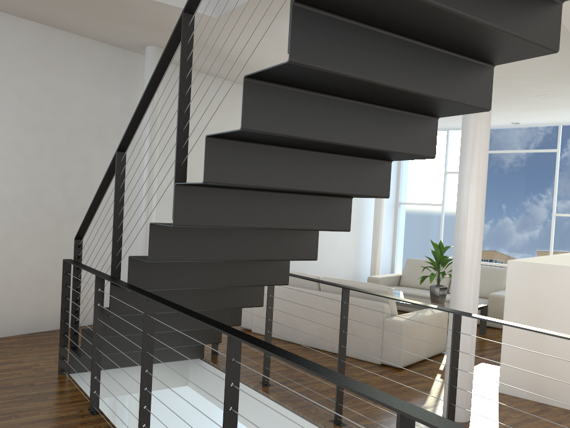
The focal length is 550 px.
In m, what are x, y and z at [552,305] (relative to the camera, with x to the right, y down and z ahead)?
(1.61, 0.55, 3.30)

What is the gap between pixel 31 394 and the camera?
9.73ft

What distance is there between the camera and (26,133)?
4209 millimetres

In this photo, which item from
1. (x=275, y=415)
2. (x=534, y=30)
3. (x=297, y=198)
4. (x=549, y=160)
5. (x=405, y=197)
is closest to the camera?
(x=534, y=30)

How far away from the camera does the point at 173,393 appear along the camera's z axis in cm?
538

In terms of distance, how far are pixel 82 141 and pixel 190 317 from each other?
319 cm

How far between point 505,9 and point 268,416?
8.07ft

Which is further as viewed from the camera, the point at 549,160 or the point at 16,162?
the point at 549,160

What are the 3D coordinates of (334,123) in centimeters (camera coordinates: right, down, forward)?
(17, -32, 195)

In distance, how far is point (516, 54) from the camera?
190cm

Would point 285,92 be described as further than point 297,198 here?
No

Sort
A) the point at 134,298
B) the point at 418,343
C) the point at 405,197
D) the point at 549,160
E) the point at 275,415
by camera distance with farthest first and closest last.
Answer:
the point at 405,197
the point at 549,160
the point at 418,343
the point at 275,415
the point at 134,298

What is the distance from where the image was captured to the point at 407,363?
391 centimetres

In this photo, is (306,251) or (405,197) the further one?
(405,197)

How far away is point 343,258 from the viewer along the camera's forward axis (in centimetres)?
772

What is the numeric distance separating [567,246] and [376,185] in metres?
5.95

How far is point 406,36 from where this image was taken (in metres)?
1.77

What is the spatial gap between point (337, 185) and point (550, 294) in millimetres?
1818

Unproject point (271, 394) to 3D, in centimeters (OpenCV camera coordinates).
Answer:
(-8, 106, 318)

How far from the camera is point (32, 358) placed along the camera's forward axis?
3636 millimetres

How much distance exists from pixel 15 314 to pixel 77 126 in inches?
62.0

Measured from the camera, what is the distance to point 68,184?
14.7 feet

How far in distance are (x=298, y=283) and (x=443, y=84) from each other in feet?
9.39
